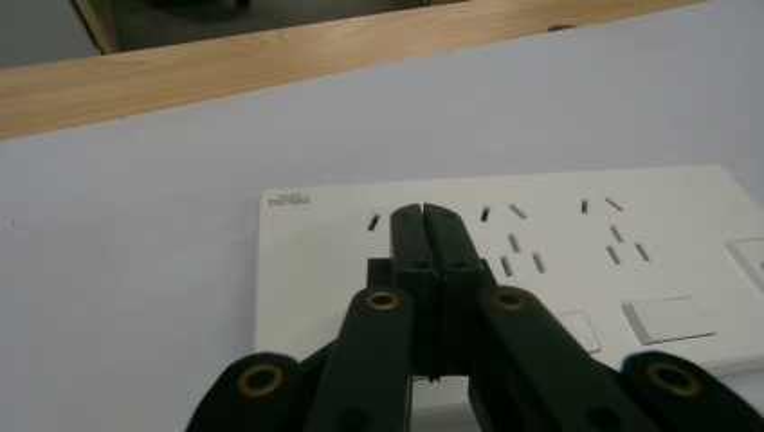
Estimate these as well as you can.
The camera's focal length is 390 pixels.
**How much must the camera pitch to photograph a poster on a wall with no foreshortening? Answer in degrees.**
53°

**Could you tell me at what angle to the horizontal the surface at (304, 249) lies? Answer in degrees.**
1°

